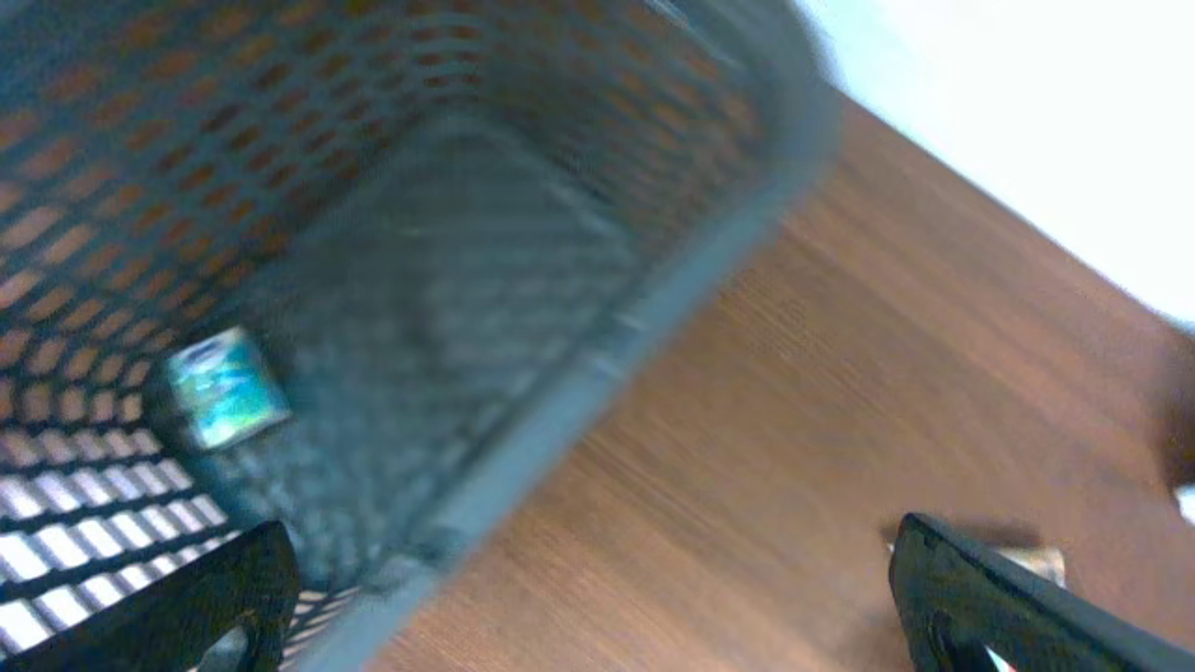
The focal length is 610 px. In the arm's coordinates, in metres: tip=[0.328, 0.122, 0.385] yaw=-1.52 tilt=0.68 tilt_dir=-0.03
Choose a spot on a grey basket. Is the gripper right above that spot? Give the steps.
Grey basket: pixel (450, 187)
Spot straight below the gripper: (564, 489)
Error right in the image ≈ -0.098 m
Error up in the image ≈ 0.241 m
Image right, in the arm's axes = (cos(yaw), sin(yaw)) = (cos(-1.52), sin(-1.52)) = (0.051, -0.999)
Image up, in the arm's axes = (-sin(yaw), cos(yaw)) = (0.999, 0.051)
Move = error right × image right + error up × image up = -0.098 × (0.051, -0.999) + 0.241 × (0.999, 0.051) = (0.236, 0.110) m
Goal = tip + move = (0.328, 0.122) + (0.236, 0.110) = (0.564, 0.232) m
Distance to move = √(0.236² + 0.110²) = 0.260 m
Lined up (within 0.02 m)? 0.260 ≥ 0.02, so no
